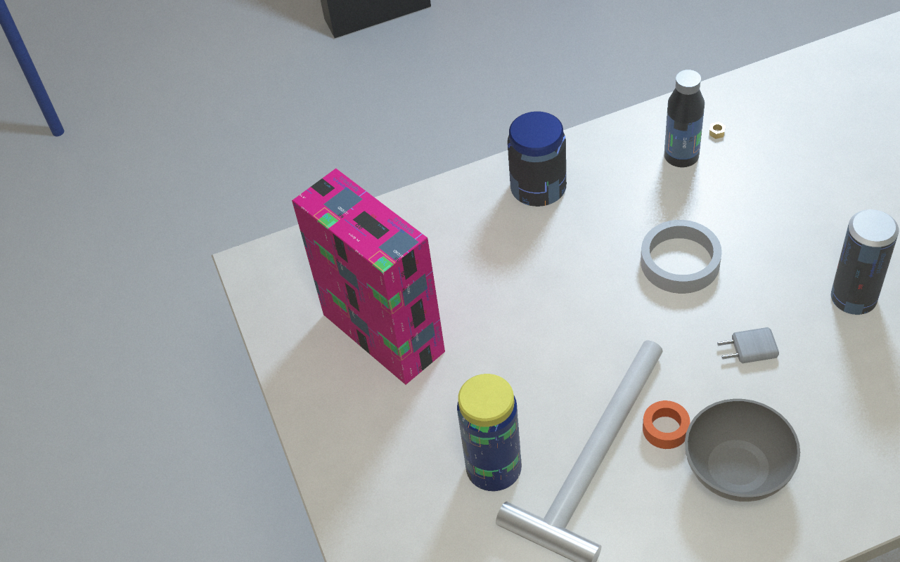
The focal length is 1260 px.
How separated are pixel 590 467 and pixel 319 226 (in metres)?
0.388

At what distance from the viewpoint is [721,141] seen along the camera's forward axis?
64.91 inches

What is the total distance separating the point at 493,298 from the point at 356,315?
0.602 feet

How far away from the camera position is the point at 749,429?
1.368 meters

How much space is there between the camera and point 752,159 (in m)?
1.625

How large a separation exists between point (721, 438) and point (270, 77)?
1865 mm

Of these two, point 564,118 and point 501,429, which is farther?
point 564,118

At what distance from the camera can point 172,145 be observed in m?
2.854

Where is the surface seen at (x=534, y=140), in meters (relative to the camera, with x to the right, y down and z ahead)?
(0.102, -0.170, 1.529)

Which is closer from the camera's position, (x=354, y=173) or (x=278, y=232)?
(x=278, y=232)

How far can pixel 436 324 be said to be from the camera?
1.428 metres

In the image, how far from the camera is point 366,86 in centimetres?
291.7

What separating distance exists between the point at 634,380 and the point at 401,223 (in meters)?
0.319

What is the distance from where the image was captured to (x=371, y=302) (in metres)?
1.370

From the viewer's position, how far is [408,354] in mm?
1422

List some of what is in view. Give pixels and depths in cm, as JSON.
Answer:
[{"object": "can", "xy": [864, 261], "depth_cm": 138.4}, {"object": "charger", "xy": [752, 345], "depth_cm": 143.3}]

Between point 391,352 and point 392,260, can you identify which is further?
point 391,352

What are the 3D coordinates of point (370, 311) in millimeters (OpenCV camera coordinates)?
(-88, 34, 1392)
